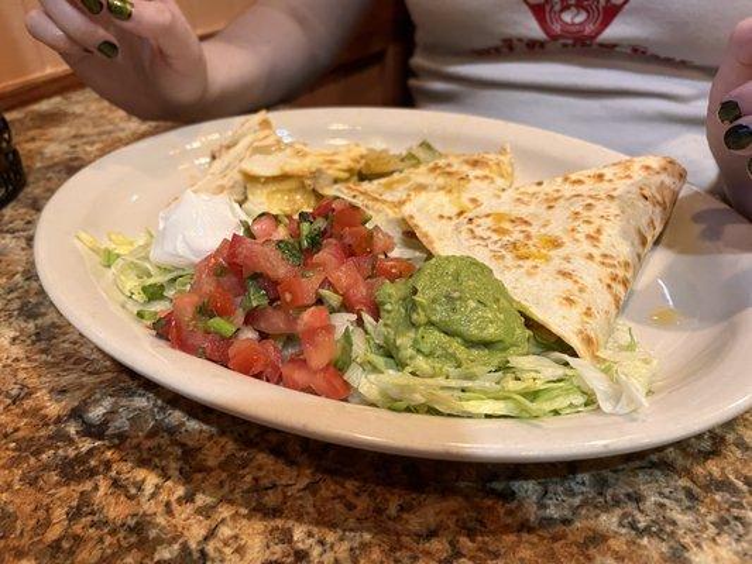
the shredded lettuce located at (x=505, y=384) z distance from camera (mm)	435
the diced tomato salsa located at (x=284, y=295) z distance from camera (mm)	459
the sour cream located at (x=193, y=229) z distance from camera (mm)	513
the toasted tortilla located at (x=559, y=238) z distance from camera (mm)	516
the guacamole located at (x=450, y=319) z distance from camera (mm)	438
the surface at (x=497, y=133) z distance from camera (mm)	648
